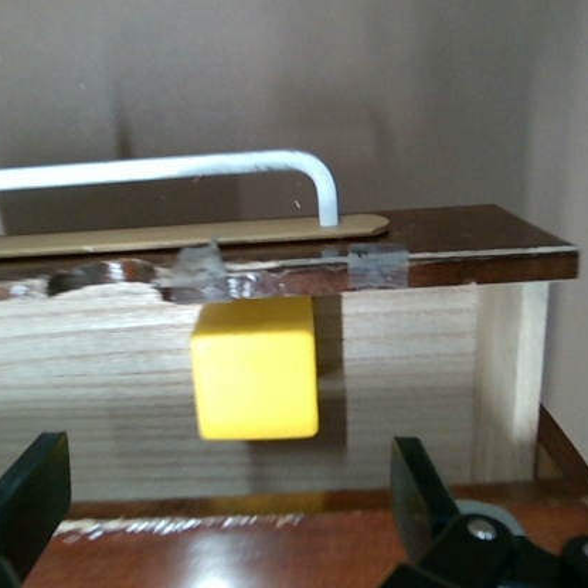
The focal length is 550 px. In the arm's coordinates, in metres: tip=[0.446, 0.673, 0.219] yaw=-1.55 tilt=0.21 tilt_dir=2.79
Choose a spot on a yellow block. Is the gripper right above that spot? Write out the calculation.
Yellow block: pixel (254, 346)
Spot straight below the gripper: (255, 348)
Gap right in the image ≈ -0.001 m
Gap up in the image ≈ 0.001 m
Image right, in the arm's axes = (cos(yaw), sin(yaw)) = (cos(-1.55), sin(-1.55)) = (0.021, -1.000)
Image up, in the arm's axes = (-sin(yaw), cos(yaw)) = (1.000, 0.021)
Move = gap right · image right + gap up · image up = -0.001 · (0.021, -1.000) + 0.001 · (1.000, 0.021) = (0.001, 0.001) m
Target = tip + move = (0.446, 0.673) + (0.001, 0.001) = (0.447, 0.674) m
Distance to move = √(0.001² + 0.001²) = 0.001 m
Lined up (within 0.02 m)? 0.001 < 0.02, so yes
